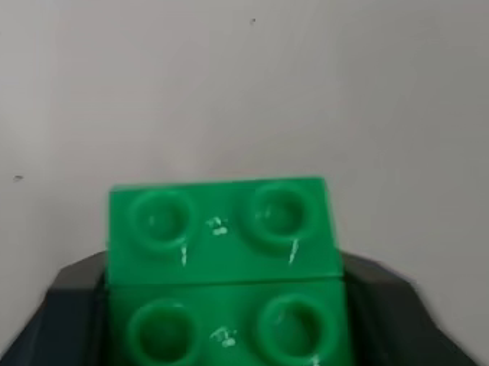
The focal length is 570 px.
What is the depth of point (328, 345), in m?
0.073
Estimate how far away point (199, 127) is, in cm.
13.6
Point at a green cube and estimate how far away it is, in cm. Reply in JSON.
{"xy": [247, 231], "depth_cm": 8.1}
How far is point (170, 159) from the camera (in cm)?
13.4
